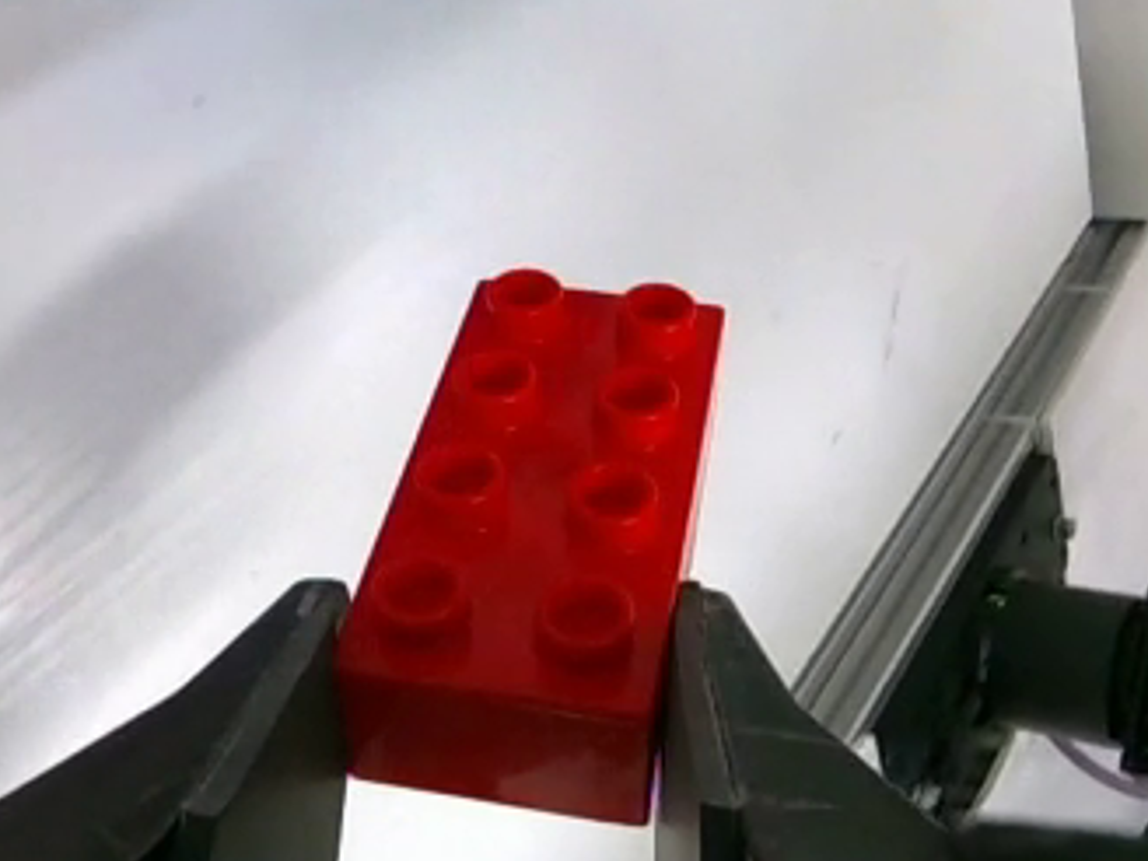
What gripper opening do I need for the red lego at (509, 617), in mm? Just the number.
30
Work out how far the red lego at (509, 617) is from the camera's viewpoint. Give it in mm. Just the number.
132
